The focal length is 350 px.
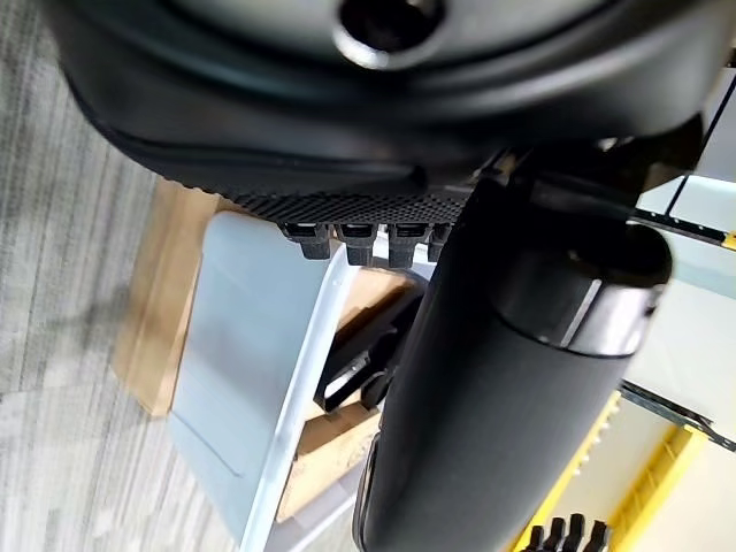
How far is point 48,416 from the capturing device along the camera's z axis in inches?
24.17

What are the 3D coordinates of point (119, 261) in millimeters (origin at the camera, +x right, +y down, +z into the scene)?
(-462, -56, 598)

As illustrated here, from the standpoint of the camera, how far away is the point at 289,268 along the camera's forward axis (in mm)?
418

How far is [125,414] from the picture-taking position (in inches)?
28.66

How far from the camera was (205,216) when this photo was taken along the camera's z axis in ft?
1.779

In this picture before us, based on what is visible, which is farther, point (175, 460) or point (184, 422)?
point (175, 460)

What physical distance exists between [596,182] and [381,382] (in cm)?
63.0

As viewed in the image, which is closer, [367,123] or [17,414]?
[367,123]

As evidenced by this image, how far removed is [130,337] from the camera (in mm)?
633

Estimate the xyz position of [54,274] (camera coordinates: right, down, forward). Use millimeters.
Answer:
(-518, -32, 538)

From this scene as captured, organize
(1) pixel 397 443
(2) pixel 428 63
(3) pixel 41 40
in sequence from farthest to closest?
(3) pixel 41 40 → (1) pixel 397 443 → (2) pixel 428 63

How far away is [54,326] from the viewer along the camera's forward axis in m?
0.566

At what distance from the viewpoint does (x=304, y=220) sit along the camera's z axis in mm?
103

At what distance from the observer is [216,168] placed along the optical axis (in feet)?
0.167

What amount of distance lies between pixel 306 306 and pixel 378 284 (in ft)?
0.670

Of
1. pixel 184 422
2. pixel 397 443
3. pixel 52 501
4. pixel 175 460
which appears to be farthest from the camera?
pixel 175 460

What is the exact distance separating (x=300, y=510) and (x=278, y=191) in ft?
2.262

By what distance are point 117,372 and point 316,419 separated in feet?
1.256

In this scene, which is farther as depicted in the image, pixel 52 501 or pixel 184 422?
pixel 52 501

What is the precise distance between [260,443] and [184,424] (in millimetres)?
217

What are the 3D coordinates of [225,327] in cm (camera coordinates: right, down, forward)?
(-23.0, 4.8, 49.8)

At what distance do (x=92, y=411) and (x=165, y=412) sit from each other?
0.206 meters

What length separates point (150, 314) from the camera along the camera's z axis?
605 mm
